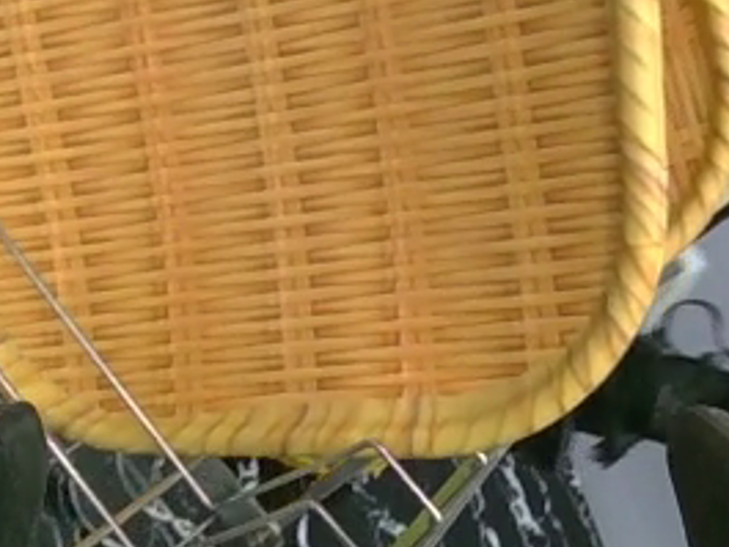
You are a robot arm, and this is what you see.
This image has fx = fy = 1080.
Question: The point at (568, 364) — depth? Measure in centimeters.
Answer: 25.1 cm.

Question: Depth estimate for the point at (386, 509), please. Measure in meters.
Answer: 0.817 m.

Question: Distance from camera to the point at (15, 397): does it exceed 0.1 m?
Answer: Yes.

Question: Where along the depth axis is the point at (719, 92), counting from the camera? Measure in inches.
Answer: 11.5 in.

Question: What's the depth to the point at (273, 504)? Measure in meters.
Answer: 0.744 m.

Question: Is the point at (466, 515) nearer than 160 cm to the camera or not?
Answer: Yes.

